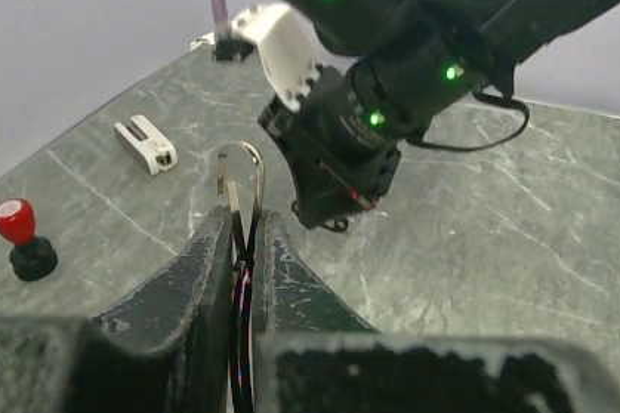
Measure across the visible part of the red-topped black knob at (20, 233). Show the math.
Actual size ≈ 8.0 cm
Opposite edges: (4, 200), (42, 276)
Size in the image = √((42 − 4)² + (276 − 200)²) = 85 px
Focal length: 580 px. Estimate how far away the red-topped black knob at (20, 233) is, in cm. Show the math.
Depth = focal length × actual size / size in the image = 580 × 8.0 / 85 = 54.6 cm
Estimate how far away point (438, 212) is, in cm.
56.0
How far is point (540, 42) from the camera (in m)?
0.295
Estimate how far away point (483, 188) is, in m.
0.581
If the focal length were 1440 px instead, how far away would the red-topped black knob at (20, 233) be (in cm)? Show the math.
Depth = focal length × actual size / size in the image = 1440 × 8.0 / 85 = 135.5 cm
